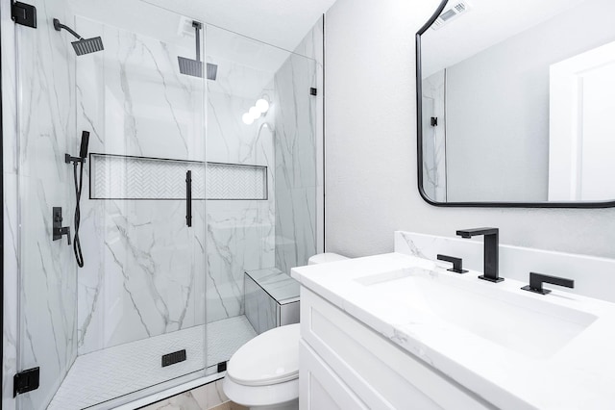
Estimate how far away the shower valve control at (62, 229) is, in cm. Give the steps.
Endpoints: (59, 206), (59, 239)
True span ≈ 18.4 cm
Apparent span = 239 − 206 = 33 px
Focal length ≈ 260 px
Depth = focal length × true span ÷ apparent span = 260 × 18.4 ÷ 33 = 145.0 cm
